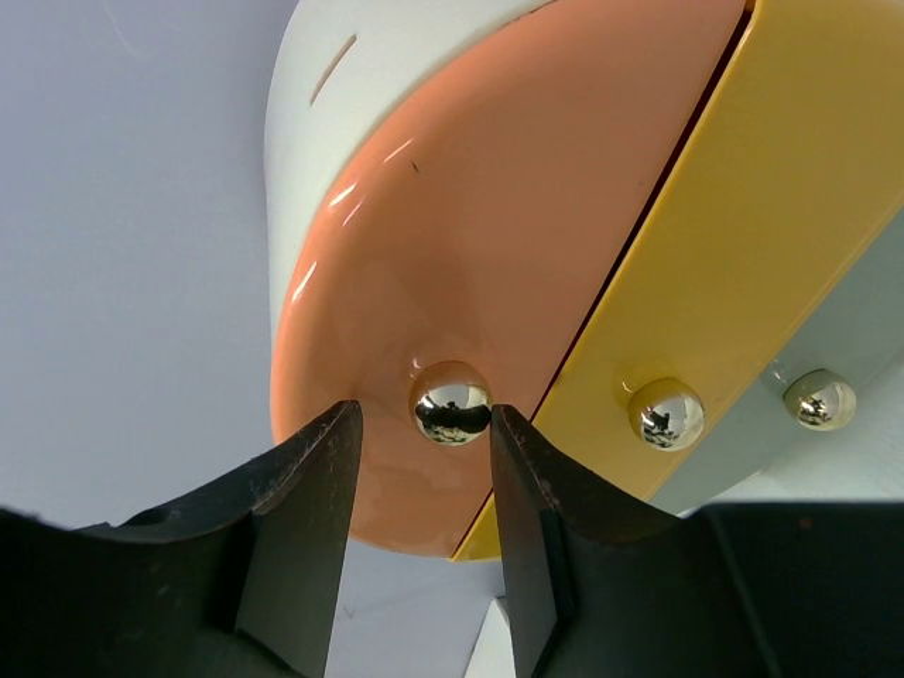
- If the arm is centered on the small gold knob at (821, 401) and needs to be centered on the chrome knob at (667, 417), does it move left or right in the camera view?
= left
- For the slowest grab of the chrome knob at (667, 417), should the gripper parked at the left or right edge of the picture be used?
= left
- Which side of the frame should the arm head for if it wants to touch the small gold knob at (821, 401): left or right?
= right
